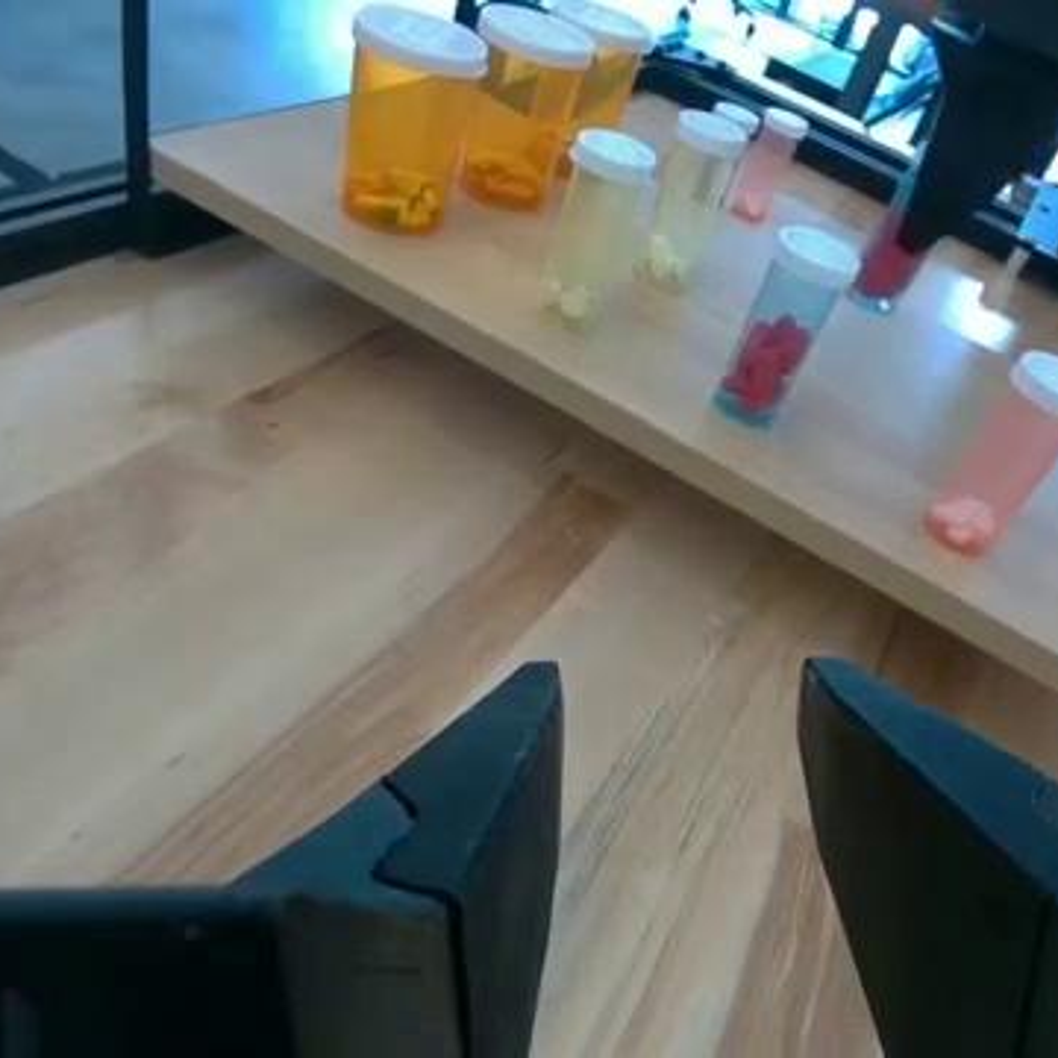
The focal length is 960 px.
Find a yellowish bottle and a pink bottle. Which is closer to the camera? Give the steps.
Yellowish bottle: pixel (615, 163), depth ≈ 29.2 cm
Pink bottle: pixel (1050, 398), depth ≈ 26.4 cm
Depths: 26.4 < 29.2
Closer to the camera: pink bottle
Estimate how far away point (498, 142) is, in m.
0.367
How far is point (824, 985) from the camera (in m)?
0.219
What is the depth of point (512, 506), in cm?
31.2
